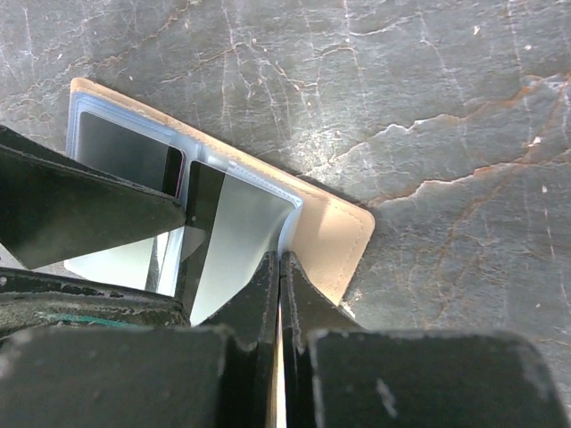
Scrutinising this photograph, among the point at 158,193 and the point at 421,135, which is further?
the point at 158,193

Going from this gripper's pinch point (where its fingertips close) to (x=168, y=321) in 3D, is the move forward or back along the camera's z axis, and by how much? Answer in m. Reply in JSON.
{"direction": "back", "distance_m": 0.027}

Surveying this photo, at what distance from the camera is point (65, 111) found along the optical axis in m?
0.202

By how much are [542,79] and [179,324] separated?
0.430 ft

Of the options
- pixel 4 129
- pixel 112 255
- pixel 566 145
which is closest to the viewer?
pixel 566 145

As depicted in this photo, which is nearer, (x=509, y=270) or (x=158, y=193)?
(x=509, y=270)

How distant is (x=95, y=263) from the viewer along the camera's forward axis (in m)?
0.211

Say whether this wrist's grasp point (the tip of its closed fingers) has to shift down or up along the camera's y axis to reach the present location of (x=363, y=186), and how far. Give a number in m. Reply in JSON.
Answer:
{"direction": "up", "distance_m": 0.027}

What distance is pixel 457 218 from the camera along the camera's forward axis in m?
0.127

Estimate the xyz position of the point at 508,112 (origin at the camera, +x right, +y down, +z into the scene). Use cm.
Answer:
(6.6, -3.0, 11.3)

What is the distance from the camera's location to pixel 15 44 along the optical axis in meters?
0.208

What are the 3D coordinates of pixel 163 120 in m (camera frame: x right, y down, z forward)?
(-0.055, -0.042, 0.173)

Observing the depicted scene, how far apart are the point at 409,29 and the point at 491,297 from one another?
91 millimetres

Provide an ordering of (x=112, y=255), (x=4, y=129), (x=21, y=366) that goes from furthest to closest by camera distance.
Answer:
(x=112, y=255), (x=4, y=129), (x=21, y=366)

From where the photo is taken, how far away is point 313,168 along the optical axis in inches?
5.74

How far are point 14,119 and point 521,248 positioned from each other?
0.264 metres

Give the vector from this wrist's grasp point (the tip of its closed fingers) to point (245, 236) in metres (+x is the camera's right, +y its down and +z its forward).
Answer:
(-0.015, -0.008, 0.015)

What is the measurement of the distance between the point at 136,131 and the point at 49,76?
2.68 inches

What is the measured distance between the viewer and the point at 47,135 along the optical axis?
0.214 meters

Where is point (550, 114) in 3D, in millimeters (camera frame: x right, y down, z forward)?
(76, -28, 109)

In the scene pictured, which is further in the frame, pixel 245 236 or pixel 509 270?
pixel 245 236

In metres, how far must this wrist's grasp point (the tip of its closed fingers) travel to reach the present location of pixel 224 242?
0.033

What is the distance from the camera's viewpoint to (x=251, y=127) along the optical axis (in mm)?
154

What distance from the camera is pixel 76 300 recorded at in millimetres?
108

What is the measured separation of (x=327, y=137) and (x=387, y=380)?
11.7cm

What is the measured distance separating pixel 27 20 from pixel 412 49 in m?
0.198

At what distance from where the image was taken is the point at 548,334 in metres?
0.123
